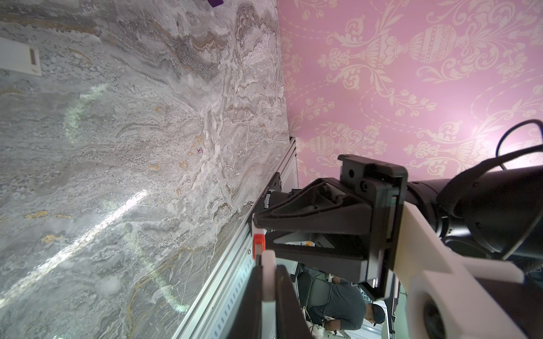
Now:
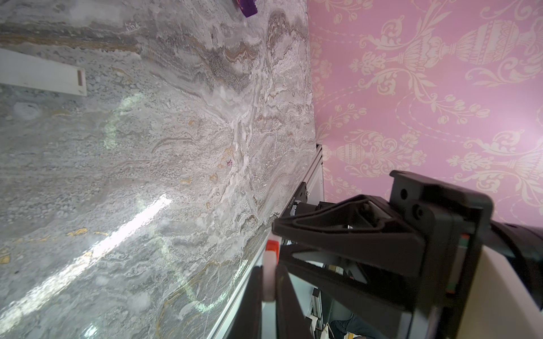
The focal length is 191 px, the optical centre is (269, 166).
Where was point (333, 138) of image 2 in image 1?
[305, 130]
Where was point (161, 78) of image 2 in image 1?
[124, 63]
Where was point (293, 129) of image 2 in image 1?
[265, 120]
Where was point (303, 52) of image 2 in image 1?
[274, 45]
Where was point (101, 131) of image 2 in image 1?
[59, 113]
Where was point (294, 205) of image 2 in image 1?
[268, 194]
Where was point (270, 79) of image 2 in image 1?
[240, 70]
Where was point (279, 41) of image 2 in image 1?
[248, 33]
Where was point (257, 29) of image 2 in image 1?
[225, 20]
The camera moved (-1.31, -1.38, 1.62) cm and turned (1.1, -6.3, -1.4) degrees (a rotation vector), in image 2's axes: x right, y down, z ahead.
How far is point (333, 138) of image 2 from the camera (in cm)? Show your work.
In image 1: (305, 130)
Lens distortion: small
Without the rotation = (305, 130) rotated by (-1.1, 6.3, 1.4) degrees = (328, 134)
Shift in x = 328 - 333 = -5 px, too small to triangulate
Depth by eye ~ 69.9 cm
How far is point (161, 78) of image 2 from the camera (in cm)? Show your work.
In image 1: (124, 63)
Lens distortion: small, but non-square pixels can throw off triangulation
Depth by eye ~ 18.8 cm
